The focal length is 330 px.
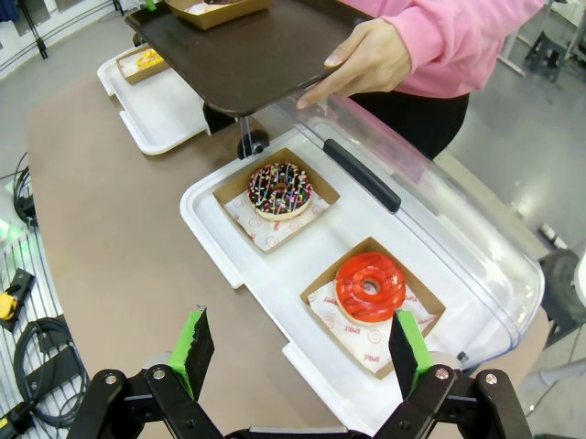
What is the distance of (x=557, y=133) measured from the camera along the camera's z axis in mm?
1896

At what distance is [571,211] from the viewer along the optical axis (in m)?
1.550

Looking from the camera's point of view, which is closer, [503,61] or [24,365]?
[24,365]

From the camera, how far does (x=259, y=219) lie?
48.8 centimetres

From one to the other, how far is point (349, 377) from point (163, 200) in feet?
1.278

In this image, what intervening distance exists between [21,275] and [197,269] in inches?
20.35

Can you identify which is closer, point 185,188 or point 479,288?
point 479,288

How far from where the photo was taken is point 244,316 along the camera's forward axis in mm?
423

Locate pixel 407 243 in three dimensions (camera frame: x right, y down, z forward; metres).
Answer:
(0.167, 0.025, 0.467)

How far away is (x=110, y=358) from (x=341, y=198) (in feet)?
1.368

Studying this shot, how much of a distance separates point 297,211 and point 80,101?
0.657m

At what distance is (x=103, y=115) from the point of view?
638mm

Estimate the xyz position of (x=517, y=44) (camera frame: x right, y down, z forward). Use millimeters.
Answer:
(2386, -1943, 2571)

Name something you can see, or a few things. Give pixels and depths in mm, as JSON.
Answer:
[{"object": "white tray", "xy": [205, 208], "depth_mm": 493}, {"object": "red donut", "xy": [370, 288], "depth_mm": 409}, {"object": "sprinkled donut", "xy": [279, 187], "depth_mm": 477}]

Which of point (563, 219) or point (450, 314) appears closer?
point (450, 314)

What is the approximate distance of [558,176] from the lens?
1.686 m

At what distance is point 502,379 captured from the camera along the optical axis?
0.082m

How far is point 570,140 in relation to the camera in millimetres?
1868
